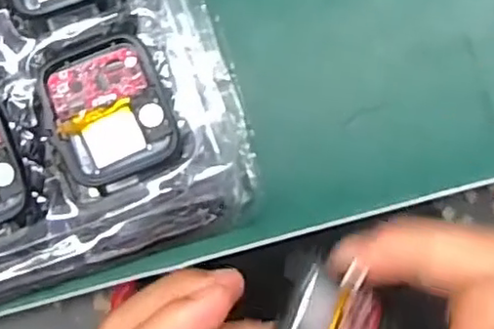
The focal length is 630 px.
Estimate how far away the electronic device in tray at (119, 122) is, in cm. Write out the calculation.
Opposite edges: (80, 54), (129, 177)
Real span ≈ 4.2 cm
Span in the image = √((129 − 80)² + (177 − 54)²) = 132 px
Depth = focal length × real span ÷ span in the image = 630 × 4.2 ÷ 132 = 20.0 cm
